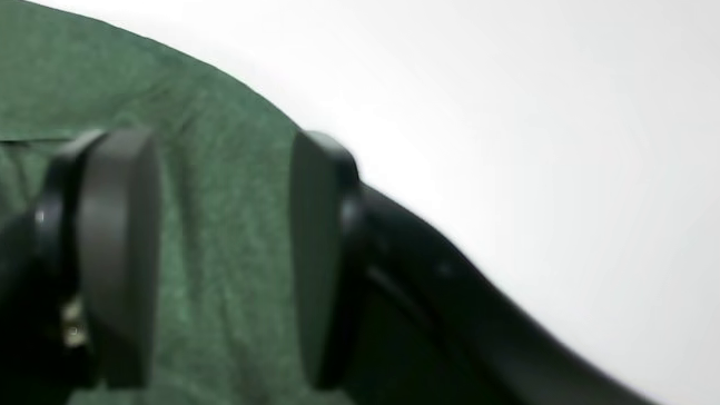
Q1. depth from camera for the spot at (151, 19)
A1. 29.0 centimeters or so.

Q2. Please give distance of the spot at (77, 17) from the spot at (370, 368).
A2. Looks like 28.4 centimeters.

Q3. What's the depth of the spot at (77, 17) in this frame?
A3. Looks like 30.0 centimeters.

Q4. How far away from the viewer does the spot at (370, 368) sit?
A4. 9.1 centimeters, roughly.

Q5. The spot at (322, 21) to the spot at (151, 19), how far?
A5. The distance is about 8.9 centimeters.

